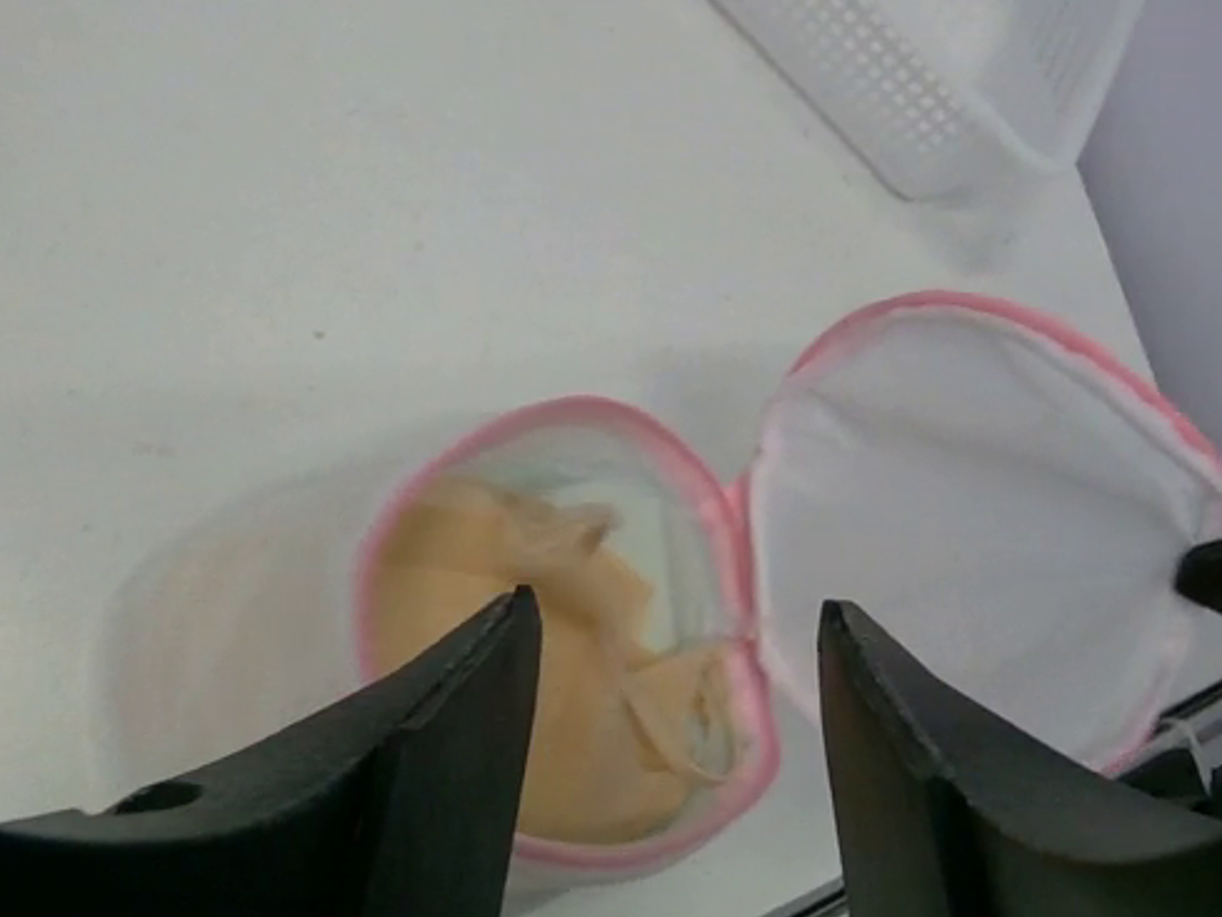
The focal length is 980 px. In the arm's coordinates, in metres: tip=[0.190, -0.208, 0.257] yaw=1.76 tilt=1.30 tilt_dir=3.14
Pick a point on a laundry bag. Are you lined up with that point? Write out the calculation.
Laundry bag: pixel (960, 473)
Spot straight below the gripper: (297, 750)
Error right in the image ~ 0.128 m
Error up in the image ~ 0.071 m
Image right, in the arm's axes = (cos(yaw), sin(yaw)) = (cos(1.76), sin(1.76)) = (-0.188, 0.982)
Image up, in the arm's axes = (-sin(yaw), cos(yaw)) = (-0.982, -0.188)
Move = error right * image right + error up * image up = 0.128 * (-0.188, 0.982) + 0.071 * (-0.982, -0.188) = (-0.094, 0.112) m
Goal = tip + move = (0.190, -0.208) + (-0.094, 0.112) = (0.096, -0.096) m
Distance to move = sqrt((-0.094)**2 + 0.112**2) = 0.146 m
Lined up (within 0.02 m)? 0.146 >= 0.02, so no
